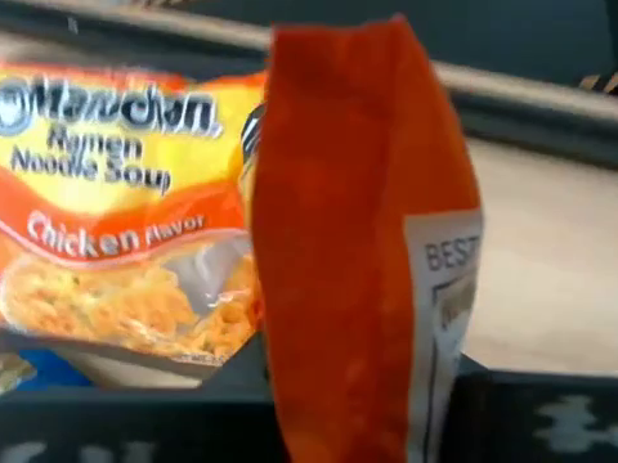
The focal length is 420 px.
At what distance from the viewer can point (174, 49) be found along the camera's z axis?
0.801 feet

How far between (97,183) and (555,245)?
0.218 m

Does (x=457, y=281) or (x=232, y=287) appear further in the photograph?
(x=232, y=287)

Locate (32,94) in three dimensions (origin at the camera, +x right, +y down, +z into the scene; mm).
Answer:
(-106, -53, 153)

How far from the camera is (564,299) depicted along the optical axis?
0.218m

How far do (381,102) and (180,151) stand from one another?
0.107 metres

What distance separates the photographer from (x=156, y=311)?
0.146 meters

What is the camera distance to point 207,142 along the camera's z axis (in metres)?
0.146

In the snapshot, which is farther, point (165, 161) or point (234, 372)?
point (165, 161)

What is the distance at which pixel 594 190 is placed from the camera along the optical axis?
21.9 cm

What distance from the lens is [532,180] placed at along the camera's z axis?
22.5 cm

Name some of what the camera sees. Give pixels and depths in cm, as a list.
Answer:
- orange noodle packet (355, 245): 5.2 cm
- orange chicken-flavour packet (111, 211): 14.5 cm

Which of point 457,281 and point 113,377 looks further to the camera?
point 113,377

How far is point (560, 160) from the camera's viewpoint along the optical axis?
222 millimetres

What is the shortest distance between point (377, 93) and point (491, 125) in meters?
0.190

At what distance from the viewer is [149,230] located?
14.6cm

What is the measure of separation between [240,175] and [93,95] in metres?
0.065

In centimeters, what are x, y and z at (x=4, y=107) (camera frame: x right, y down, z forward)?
(-11.8, -4.8, 15.4)
